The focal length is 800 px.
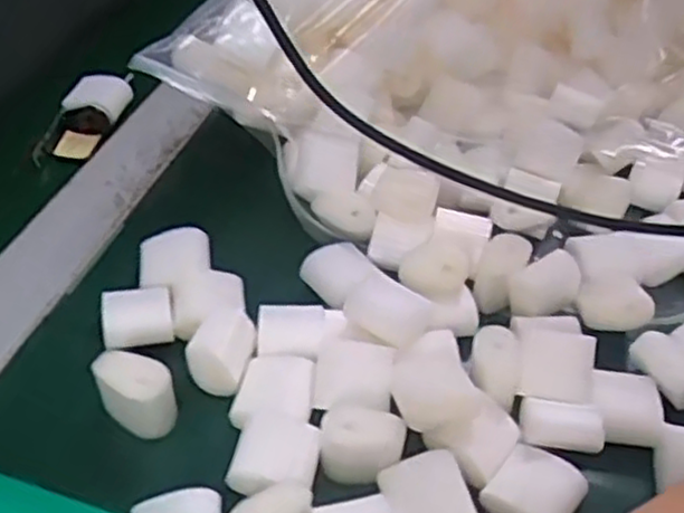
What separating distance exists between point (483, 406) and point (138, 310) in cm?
18.2

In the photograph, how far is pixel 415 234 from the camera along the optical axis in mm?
461

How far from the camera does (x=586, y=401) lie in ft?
1.252

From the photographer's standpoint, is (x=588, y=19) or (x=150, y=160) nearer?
(x=150, y=160)

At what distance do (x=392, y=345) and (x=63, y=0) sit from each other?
1218 millimetres

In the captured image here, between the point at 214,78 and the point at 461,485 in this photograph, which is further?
the point at 214,78

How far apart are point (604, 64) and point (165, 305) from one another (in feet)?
1.156

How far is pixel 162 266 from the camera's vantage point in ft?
1.450

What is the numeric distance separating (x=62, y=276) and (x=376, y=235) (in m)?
0.178

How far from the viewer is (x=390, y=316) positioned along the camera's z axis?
40.3 centimetres

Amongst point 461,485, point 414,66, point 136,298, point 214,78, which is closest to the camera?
point 461,485

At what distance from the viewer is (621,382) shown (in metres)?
0.395

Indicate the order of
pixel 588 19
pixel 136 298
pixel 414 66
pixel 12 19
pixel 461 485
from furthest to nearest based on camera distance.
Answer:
pixel 12 19 → pixel 588 19 → pixel 414 66 → pixel 136 298 → pixel 461 485

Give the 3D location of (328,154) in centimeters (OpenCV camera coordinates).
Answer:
(-0.8, -6.0, 46.5)

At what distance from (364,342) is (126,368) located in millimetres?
111

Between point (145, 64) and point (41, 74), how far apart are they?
1172 millimetres

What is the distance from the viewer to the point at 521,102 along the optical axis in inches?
20.95

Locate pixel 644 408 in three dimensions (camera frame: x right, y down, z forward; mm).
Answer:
(147, 74, 383)

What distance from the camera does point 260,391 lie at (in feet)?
1.261

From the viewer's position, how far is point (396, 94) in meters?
0.531

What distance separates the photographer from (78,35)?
145.4 centimetres

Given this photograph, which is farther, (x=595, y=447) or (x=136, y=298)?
(x=136, y=298)

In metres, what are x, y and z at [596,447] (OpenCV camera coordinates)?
(0.117, 0.088, 0.365)
